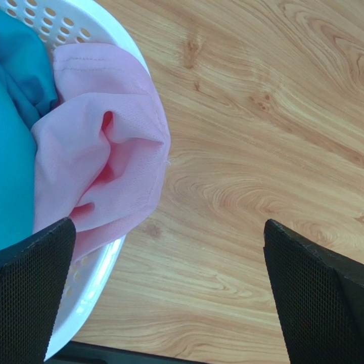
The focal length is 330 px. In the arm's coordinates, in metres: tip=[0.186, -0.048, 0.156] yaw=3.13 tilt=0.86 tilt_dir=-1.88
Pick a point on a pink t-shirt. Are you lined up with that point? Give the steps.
Pink t-shirt: pixel (104, 163)
Going straight down, the gripper lands at: (142, 211)
Error right in the picture: about -0.021 m
Error up in the picture: about 0.029 m
Picture right, in the arm's axes = (cos(yaw), sin(yaw)) = (cos(3.13), sin(3.13)) = (-1.000, 0.012)
Picture up, in the arm's axes = (-sin(yaw), cos(yaw)) = (-0.012, -1.000)
Move = error right * picture right + error up * picture up = -0.021 * (-1.000, 0.012) + 0.029 * (-0.012, -1.000) = (0.021, -0.029) m
Target = tip + move = (0.186, -0.048) + (0.021, -0.029) = (0.207, -0.077) m
Length of the move = sqrt(0.021^2 + (-0.029)^2) = 0.036 m
Lined up (within 0.02 m)? 0.036 >= 0.02, so no
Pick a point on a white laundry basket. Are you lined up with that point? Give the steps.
White laundry basket: pixel (97, 276)
Going straight down, the gripper lands at: (142, 211)
Error right in the picture: about -0.026 m
Error up in the picture: about -0.042 m
Picture right, in the arm's axes = (cos(yaw), sin(yaw)) = (cos(3.13), sin(3.13)) = (-1.000, 0.012)
Picture up, in the arm's axes = (-sin(yaw), cos(yaw)) = (-0.012, -1.000)
Move = error right * picture right + error up * picture up = -0.026 * (-1.000, 0.012) + (-0.042) * (-0.012, -1.000) = (0.027, 0.042) m
Target = tip + move = (0.186, -0.048) + (0.027, 0.042) = (0.213, -0.006) m
Length of the move = sqrt(0.027^2 + 0.042^2) = 0.050 m
Lined up (within 0.02 m)? 0.050 >= 0.02, so no
